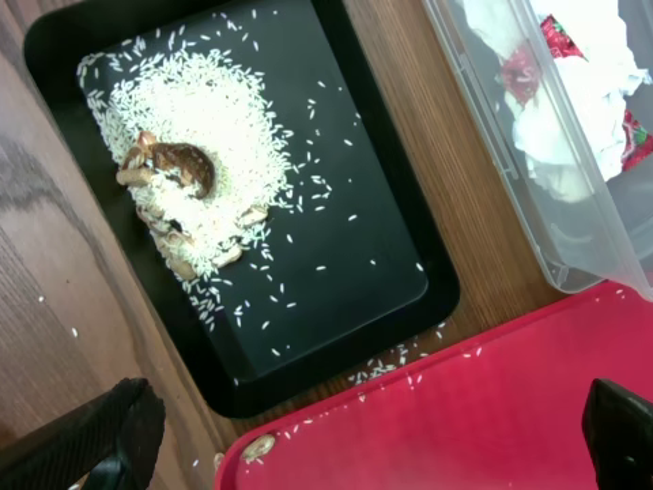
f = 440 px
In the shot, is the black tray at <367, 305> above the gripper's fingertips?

Yes.

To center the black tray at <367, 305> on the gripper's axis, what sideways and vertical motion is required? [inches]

Shift 0.1 inches left and 4.7 inches down.

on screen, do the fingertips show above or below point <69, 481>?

The fingertips appear above point <69, 481> in the picture.

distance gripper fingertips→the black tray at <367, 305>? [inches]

About 9.6 inches straight-line.

